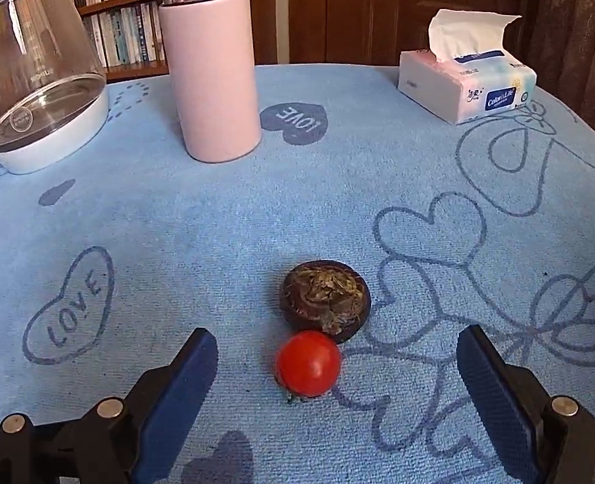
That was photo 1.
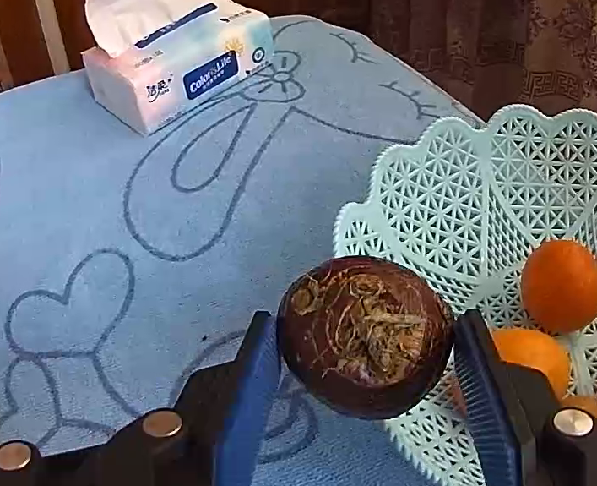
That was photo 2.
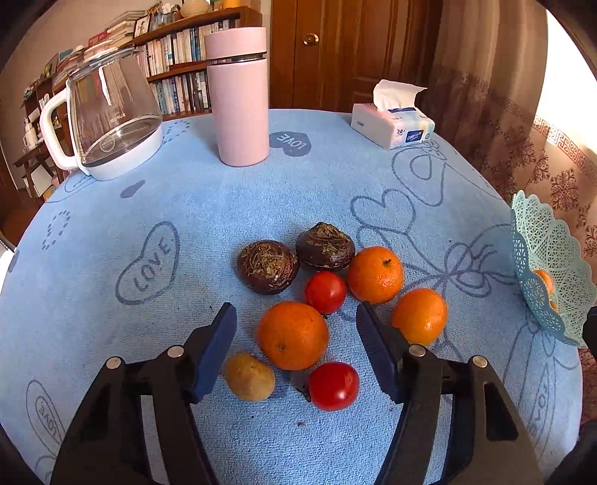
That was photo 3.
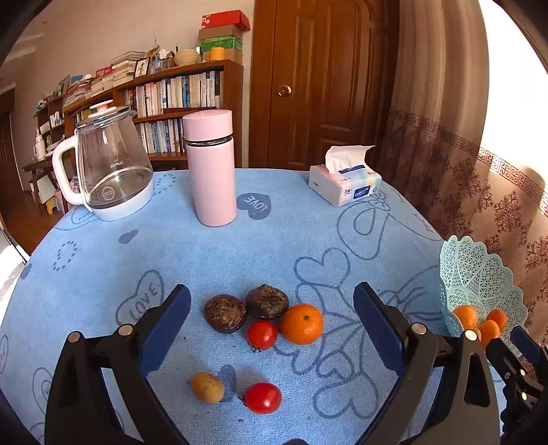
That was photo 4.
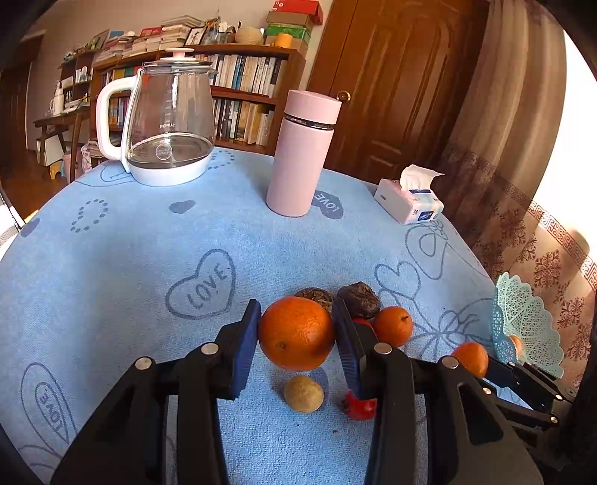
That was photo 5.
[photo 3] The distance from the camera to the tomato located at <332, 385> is 3.9 inches.
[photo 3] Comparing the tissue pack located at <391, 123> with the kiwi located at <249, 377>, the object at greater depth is the tissue pack.
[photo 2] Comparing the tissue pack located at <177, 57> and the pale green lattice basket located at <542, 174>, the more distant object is the tissue pack.
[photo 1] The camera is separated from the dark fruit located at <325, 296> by 6.4 inches.
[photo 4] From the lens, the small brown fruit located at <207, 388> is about 4.7 inches away.
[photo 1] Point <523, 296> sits 6.9 inches from the camera.
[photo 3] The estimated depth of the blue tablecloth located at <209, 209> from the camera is 7.9 inches.
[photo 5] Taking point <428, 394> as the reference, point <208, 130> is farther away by 9.8 inches.
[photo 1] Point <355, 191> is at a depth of 9.5 inches.
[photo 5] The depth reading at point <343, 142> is 44.9 inches.
